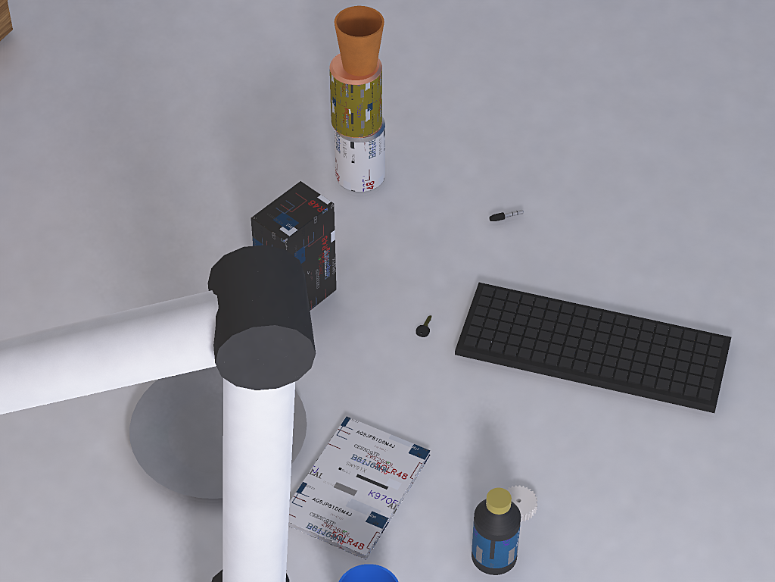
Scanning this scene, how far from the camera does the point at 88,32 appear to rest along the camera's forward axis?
9.738 feet

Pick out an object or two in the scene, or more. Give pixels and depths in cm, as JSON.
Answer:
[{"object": "keyboard", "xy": [595, 347], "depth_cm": 250.5}, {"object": "book", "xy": [356, 487], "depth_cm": 235.7}]

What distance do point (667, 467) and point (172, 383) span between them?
0.665 metres

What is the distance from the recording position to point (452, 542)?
231.3 centimetres

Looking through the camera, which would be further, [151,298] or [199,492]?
[151,298]

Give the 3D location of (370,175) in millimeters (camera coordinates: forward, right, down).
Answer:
(2700, -25, -169)

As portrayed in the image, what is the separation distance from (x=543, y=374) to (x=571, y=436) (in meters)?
0.108

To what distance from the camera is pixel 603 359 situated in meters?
2.495

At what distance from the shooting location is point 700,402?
2446mm

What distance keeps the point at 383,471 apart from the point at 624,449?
32.0 cm

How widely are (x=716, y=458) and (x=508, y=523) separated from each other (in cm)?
34.4

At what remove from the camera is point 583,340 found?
251.3 cm

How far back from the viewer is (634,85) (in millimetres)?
2886

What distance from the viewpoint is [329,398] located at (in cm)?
246.6

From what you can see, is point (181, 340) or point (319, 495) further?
point (319, 495)

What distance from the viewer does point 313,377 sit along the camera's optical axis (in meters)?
2.491

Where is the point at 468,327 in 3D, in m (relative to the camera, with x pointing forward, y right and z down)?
(2.532, 0.112, 0.051)

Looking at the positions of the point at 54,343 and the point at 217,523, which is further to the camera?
the point at 217,523
